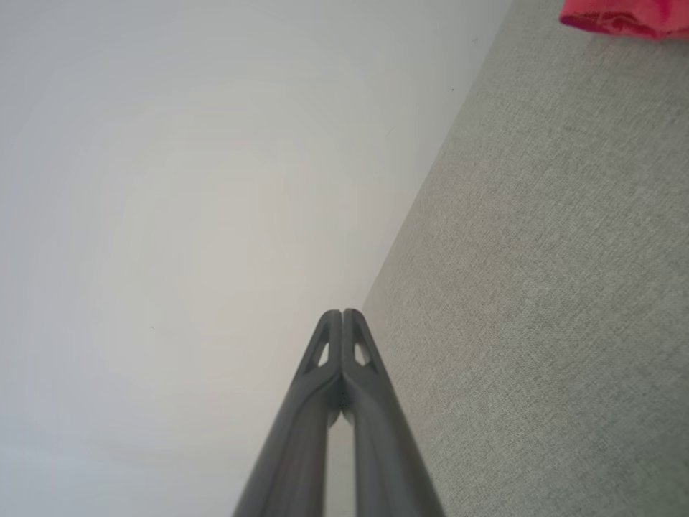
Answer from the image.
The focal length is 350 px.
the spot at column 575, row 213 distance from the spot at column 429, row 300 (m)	0.132
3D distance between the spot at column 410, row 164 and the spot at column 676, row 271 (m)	0.478
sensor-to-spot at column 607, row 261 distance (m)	0.153
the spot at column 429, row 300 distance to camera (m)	0.285
